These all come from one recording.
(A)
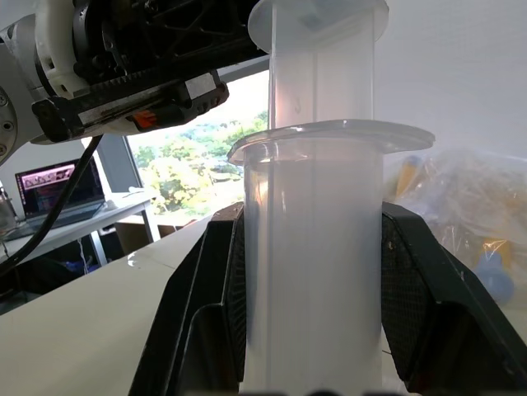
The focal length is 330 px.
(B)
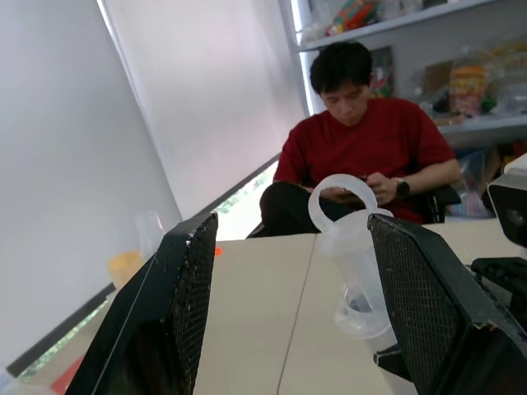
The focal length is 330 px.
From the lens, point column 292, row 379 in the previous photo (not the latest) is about 7.9 cm away.
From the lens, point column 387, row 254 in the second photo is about 9.3 cm away.
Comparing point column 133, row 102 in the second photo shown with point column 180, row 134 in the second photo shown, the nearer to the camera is point column 133, row 102 in the second photo shown.
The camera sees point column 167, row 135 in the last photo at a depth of 102.5 cm.
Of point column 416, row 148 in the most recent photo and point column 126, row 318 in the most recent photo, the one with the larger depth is point column 416, row 148 in the most recent photo.
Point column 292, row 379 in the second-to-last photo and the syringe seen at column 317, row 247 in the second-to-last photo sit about 3.3 cm from each other.
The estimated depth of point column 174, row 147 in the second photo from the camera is 105.3 cm.
